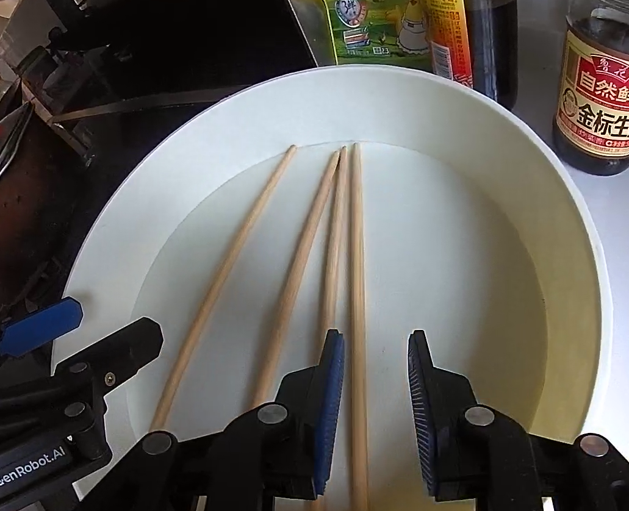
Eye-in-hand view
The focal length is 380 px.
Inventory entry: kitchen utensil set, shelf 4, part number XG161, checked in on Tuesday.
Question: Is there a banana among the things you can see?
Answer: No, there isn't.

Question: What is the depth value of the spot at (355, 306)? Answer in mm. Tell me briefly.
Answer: The camera is 189 mm from the spot at (355, 306).

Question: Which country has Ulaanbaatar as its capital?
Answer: Mongolia

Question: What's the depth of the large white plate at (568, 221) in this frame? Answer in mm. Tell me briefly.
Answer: Somewhere near 120 mm.

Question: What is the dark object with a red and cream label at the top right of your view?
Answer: It is a bottle of dark liquid with Chinese writing on its label.

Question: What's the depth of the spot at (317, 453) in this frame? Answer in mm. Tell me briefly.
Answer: I'd say 72 mm.

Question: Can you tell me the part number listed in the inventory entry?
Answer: The part number listed is XG161.

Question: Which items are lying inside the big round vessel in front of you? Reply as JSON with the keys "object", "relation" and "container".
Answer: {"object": "wooden sticks", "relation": "in", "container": "round white basin"}

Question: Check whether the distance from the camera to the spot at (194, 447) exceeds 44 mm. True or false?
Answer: True

